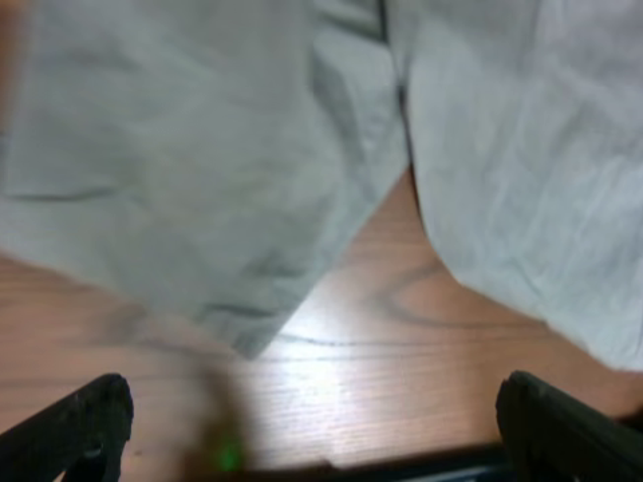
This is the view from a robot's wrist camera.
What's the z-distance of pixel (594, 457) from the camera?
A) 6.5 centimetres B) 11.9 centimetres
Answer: A) 6.5 centimetres
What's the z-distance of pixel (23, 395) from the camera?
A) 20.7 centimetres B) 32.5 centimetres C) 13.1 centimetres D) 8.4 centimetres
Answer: B) 32.5 centimetres
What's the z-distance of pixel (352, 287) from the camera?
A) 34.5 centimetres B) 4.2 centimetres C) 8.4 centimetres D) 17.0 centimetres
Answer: A) 34.5 centimetres
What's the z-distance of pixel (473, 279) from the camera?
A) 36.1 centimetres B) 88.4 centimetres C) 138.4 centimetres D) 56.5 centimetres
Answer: A) 36.1 centimetres
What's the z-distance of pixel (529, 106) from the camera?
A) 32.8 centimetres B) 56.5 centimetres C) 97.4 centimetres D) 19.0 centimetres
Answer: A) 32.8 centimetres
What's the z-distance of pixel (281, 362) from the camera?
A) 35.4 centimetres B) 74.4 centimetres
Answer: A) 35.4 centimetres
